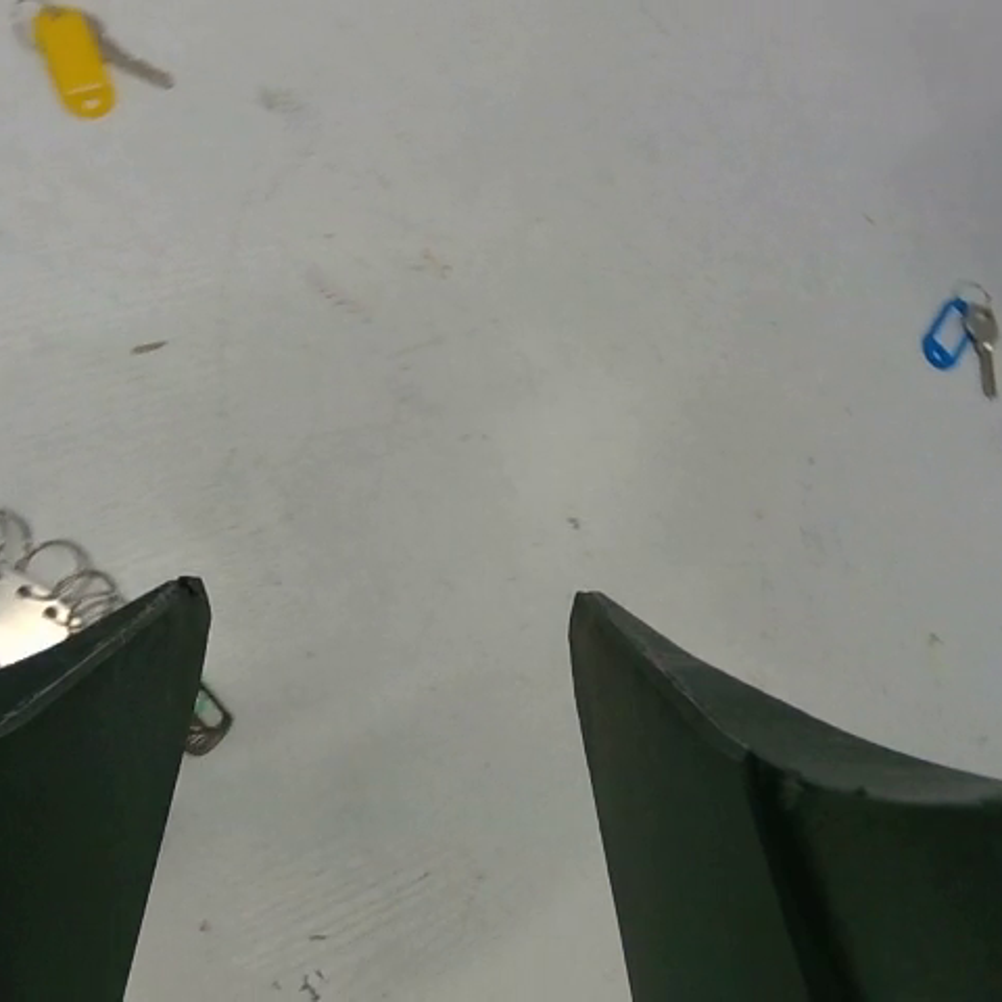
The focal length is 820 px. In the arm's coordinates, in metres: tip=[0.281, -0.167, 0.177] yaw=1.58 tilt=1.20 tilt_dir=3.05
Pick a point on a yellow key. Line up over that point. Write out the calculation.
Yellow key: pixel (65, 40)
Where the gripper would land: (283, 681)
Offset right in the picture ~ -0.106 m
Offset up in the picture ~ 0.250 m
Picture right, in the arm's axes = (cos(yaw), sin(yaw)) = (cos(1.58), sin(1.58)) = (-0.009, 1.000)
Picture up, in the arm's axes = (-sin(yaw), cos(yaw)) = (-1.000, -0.009)
Move = offset right * picture right + offset up * picture up = -0.106 * (-0.009, 1.000) + 0.250 * (-1.000, -0.009) = (-0.249, -0.108) m
New position = tip + move = (0.281, -0.167) + (-0.249, -0.108) = (0.032, -0.275) m
Distance to move = sqrt((-0.249)**2 + (-0.108)**2) = 0.271 m
Lined up to begin with (within 0.02 m)? 0.271 >= 0.02, so no
